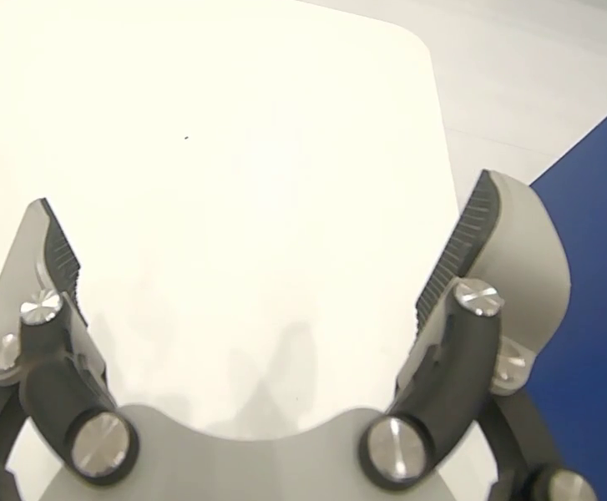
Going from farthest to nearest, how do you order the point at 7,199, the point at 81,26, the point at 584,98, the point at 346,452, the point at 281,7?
1. the point at 584,98
2. the point at 281,7
3. the point at 81,26
4. the point at 7,199
5. the point at 346,452

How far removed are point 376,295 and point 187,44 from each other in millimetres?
293

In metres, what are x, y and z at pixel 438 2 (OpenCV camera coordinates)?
(0.751, -1.310, 2.004)

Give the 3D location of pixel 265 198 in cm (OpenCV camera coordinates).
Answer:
(-2.3, -4.1, 30.2)

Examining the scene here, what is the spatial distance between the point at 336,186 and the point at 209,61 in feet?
0.583

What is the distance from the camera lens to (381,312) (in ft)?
0.935

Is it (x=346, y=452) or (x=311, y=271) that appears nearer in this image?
(x=346, y=452)

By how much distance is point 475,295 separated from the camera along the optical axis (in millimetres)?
83

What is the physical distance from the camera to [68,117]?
0.942 feet

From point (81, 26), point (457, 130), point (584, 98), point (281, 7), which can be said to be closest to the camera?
point (81, 26)

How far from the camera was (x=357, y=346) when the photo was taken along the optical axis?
27.0cm

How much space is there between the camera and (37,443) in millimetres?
198

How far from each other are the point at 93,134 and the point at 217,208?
0.390 feet

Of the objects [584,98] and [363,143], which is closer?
[363,143]

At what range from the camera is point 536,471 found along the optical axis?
0.264ft

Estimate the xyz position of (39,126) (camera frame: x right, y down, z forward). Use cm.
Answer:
(-20.3, -9.5, 27.6)

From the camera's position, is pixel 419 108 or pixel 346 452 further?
pixel 419 108

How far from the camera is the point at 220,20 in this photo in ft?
1.282

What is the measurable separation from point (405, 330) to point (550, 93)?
6.558 ft

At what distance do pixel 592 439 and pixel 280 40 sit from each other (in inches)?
16.01

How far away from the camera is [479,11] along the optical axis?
2.045 metres

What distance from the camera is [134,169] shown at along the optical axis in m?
0.283

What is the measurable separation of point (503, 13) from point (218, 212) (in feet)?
8.135
